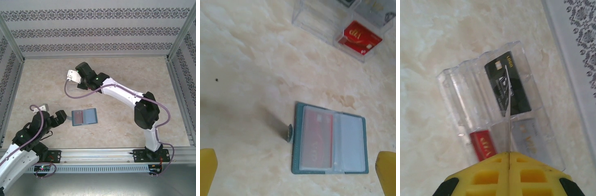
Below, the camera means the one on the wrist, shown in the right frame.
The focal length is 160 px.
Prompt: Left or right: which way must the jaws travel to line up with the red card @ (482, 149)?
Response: left

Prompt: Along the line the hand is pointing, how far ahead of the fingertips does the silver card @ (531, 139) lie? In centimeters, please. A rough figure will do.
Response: approximately 12 centimeters

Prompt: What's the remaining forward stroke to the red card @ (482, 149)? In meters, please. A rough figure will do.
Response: approximately 0.12 meters

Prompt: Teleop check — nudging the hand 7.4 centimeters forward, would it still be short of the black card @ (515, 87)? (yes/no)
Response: yes

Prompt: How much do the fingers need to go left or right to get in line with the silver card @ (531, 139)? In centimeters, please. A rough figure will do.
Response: right: 3 centimeters

